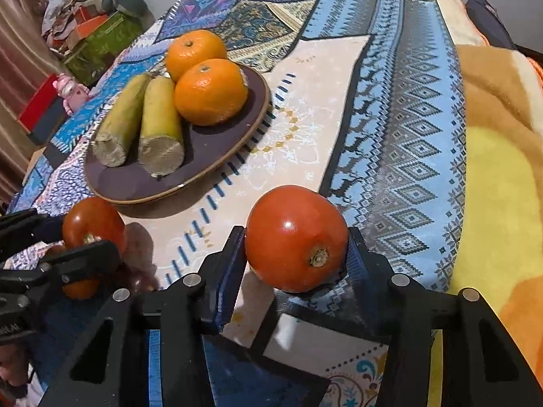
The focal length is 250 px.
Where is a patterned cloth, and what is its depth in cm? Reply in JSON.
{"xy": [343, 30], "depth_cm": 25.5}
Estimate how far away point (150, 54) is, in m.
0.399
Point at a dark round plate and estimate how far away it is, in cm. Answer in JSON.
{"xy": [127, 184], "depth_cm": 16.8}
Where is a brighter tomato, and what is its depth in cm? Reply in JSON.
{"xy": [297, 234], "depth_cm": 9.2}
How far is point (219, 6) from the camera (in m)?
0.376
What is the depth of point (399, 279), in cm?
7.3
